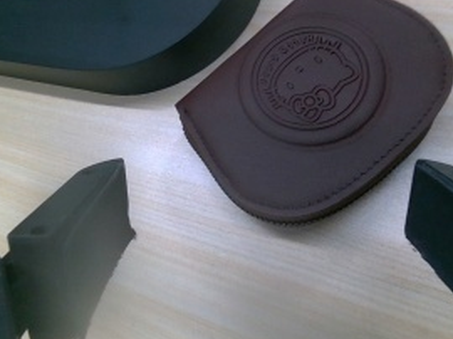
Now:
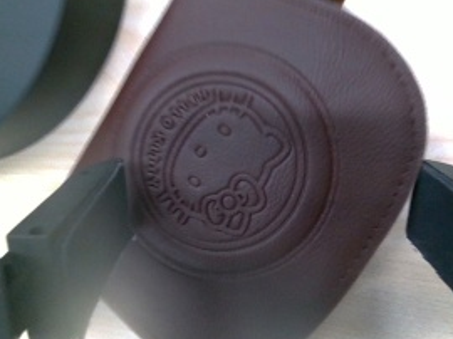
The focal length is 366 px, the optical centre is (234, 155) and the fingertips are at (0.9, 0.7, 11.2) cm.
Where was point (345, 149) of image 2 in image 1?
[395, 81]
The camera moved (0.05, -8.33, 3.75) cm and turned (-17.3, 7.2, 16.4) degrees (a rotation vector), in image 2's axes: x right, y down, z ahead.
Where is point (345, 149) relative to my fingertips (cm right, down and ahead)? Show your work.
In image 1: (395, 81)
Lens distortion: small
Corrected for the turn = (395, 81) rotated by (17.3, -7.2, -16.4) degrees = (314, -80)
Parallax in y = -80 - 149 = -229 px
Pixels from centre = -80 - 155 = -235 px
Depth = (focal length * move down - pixels from centre * move ahead) / parallax = (366 * (-8.33) - (-235) * 3.75) / (-229) = (-3048.78 - (-881.25)) / (-229) = -2167.53 / (-229) = 9.5 cm
Right of the camera = (x - centre x) * depth / focal length = (345 - 234) * 9.5 / 366 = 2.9 cm
Down from the camera = (y - centre y) * depth / focal length = (149 - 155) * 9.5 / 366 = -0.2 cm
Offset = (right, down, depth) - fingertips = (2.9, -0.2, 9.5) - (0.9, 0.7, 11.2) = (2.0, -0.9, -1.7) cm
Between the fingers? maybe
